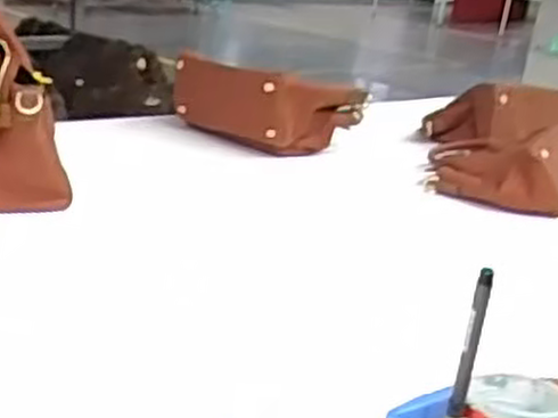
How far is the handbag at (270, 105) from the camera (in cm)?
140.1
